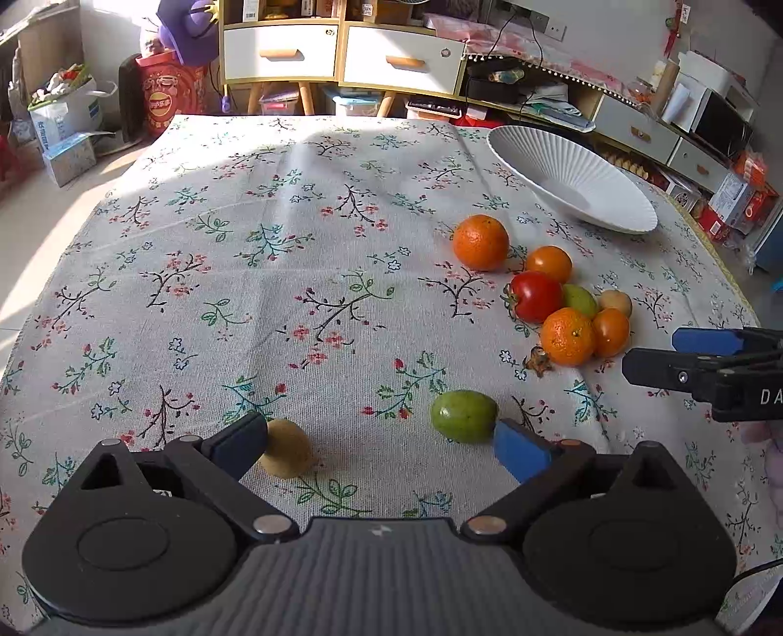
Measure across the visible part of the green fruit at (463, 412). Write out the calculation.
Real size ≈ 2.5 cm
Opposite edges: (458, 441), (467, 390)
Apparent size = √((467 − 458)² + (441 − 390)²) = 52 px
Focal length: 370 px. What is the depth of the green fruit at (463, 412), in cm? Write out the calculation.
Depth = focal length × real size ÷ apparent size = 370 × 2.5 ÷ 52 = 17.8 cm
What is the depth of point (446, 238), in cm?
27.4
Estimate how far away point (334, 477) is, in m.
0.162
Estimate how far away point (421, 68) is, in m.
0.916
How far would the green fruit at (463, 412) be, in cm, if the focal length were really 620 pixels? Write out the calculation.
Depth = focal length × real size ÷ apparent size = 620 × 2.5 ÷ 52 = 29.8 cm
